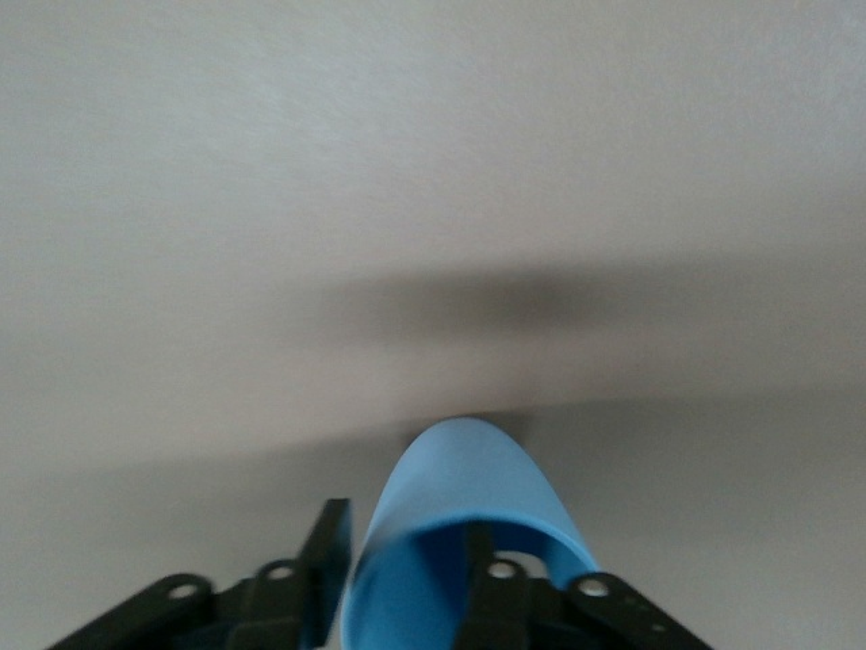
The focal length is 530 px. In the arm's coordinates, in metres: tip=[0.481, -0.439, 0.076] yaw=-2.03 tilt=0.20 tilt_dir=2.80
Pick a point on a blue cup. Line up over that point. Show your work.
Blue cup: pixel (467, 474)
Where the gripper would land: (406, 487)
Offset right in the image ≈ 0.021 m
Offset up in the image ≈ 0.012 m
Image right, in the arm's axes = (cos(yaw), sin(yaw)) = (cos(-2.03), sin(-2.03)) = (-0.443, -0.896)
Image up, in the arm's axes = (-sin(yaw), cos(yaw)) = (0.896, -0.443)
Move = offset right · image right + offset up · image up = 0.021 · (-0.443, -0.896) + 0.012 · (0.896, -0.443) = (0.001, -0.024) m
Target = tip + move = (0.481, -0.439) + (0.001, -0.024) = (0.482, -0.463) m
Distance to move = √(0.001² + (-0.024)²) = 0.024 m
Lined up before moving (within 0.02 m)? 0.024 ≥ 0.02, so no
